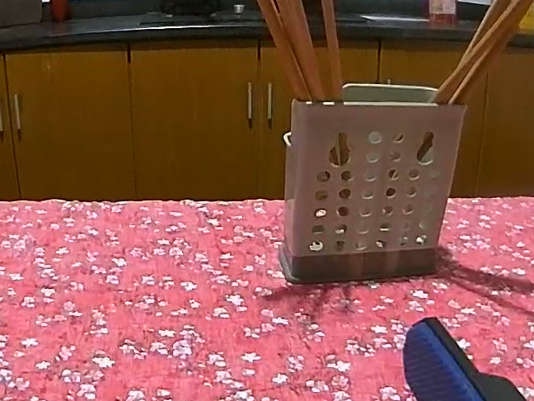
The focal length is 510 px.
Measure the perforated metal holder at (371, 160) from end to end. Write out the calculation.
True size ≈ 15.5 cm
Opposite edges: (367, 279), (376, 85)
Size in the image = √((376 − 367)² + (279 − 85)²) = 194 px
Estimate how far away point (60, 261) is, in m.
0.424
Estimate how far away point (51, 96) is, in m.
1.468
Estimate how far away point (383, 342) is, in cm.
30.7
